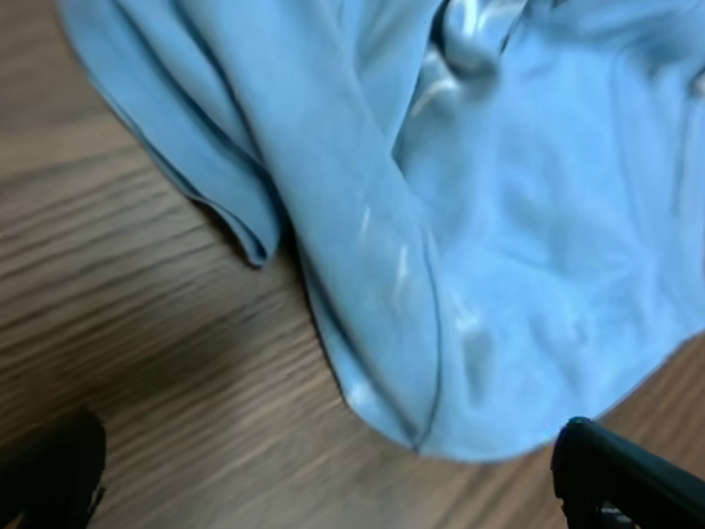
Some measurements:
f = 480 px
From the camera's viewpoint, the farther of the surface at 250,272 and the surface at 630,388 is the surface at 630,388.
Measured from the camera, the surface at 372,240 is 15 centimetres away.
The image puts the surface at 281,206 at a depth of 15 centimetres.
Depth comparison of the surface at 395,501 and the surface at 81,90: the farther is the surface at 395,501.
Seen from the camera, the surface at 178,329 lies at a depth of 14 centimetres.
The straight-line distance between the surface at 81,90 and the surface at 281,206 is 7 centimetres.
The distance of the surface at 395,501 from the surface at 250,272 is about 9 centimetres.
